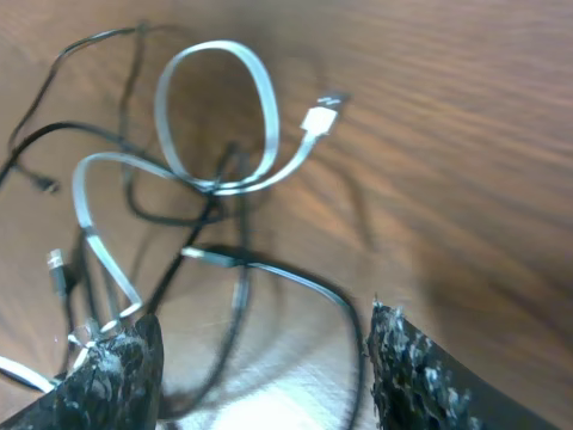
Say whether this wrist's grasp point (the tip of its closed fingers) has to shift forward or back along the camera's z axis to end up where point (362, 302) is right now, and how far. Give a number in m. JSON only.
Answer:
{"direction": "forward", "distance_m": 0.094}

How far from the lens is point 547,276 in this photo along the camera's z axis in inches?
6.59

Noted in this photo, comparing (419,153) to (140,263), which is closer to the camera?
(419,153)

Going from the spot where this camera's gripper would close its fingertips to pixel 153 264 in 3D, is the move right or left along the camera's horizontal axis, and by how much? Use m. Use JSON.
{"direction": "left", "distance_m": 0.077}

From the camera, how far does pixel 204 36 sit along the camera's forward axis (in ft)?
0.98

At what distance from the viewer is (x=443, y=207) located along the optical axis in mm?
191

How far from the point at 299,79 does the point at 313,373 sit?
0.17m

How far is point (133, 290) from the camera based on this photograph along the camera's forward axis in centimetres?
24.0

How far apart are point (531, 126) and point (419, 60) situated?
0.07 metres

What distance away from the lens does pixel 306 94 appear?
0.24 meters

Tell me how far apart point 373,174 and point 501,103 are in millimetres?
70

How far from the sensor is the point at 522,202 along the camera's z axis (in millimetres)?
180

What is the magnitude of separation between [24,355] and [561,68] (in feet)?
1.18

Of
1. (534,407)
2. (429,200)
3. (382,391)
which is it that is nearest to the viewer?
(382,391)

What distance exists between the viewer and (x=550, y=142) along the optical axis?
0.18m

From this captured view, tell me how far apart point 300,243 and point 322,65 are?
117 millimetres

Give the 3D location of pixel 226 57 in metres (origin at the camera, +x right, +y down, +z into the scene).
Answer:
(-0.045, -0.116, 0.281)

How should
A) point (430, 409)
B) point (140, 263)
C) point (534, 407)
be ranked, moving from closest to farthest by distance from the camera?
point (430, 409), point (534, 407), point (140, 263)

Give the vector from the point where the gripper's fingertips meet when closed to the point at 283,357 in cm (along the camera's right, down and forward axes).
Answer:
(0.6, 3.6, 9.8)

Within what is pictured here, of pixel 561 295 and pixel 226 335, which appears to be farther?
pixel 226 335

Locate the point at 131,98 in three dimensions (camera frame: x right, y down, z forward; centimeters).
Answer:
(-12.7, -9.5, 30.6)

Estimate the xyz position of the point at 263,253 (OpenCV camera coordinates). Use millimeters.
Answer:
(-13, 22, 216)

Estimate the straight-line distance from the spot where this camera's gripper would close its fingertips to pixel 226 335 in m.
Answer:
0.12

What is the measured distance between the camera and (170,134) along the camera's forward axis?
27.5 centimetres

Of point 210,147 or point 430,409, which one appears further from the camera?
point 210,147

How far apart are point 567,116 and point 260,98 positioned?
164 mm

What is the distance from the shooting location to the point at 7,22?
0.45 metres
